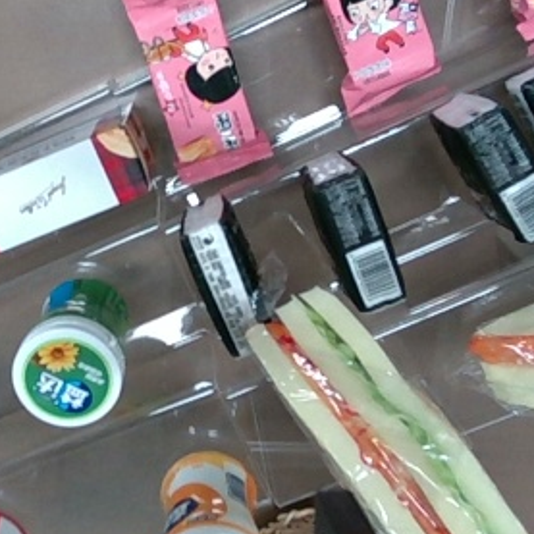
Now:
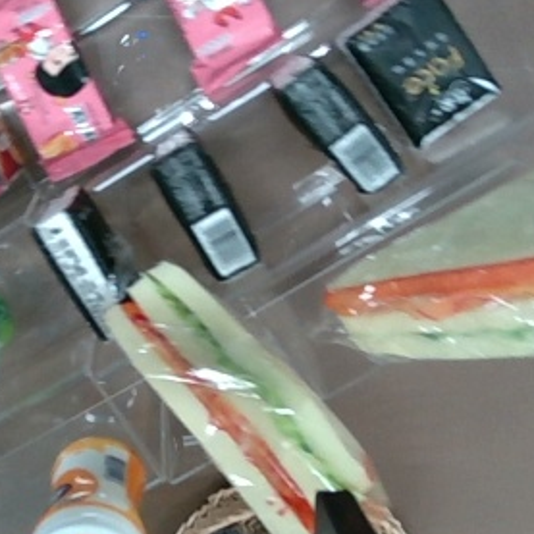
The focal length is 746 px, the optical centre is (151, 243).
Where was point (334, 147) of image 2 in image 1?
[503, 193]
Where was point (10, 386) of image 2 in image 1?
hidden
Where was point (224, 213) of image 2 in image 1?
[379, 244]
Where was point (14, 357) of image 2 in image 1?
hidden
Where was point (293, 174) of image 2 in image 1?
[415, 205]
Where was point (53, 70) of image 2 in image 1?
[205, 74]
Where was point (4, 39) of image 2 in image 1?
[161, 36]
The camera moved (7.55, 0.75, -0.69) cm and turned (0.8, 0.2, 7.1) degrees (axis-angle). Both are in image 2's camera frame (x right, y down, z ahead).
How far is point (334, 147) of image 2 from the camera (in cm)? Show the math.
In image 1: (503, 193)
Lens distortion: small
Without the rotation = (503, 193) rotated by (-0.8, -0.2, -7.1) degrees = (491, 161)
Shift in x = 491 - 334 = 157 px
Pixels from centre = 491 - 151 = 340 px
Depth = (focal length × move right - pixels from centre × move ahead) / shift = (746 × 7.55 - 340 × (-0.69)) / 157 = (5632.3 - (-234.6)) / 157 = 5866.9 / 157 = 37.4 cm
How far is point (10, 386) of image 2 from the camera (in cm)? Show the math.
In image 1: hidden, so can't triangulate
Estimated depth ≈ 54.6 cm
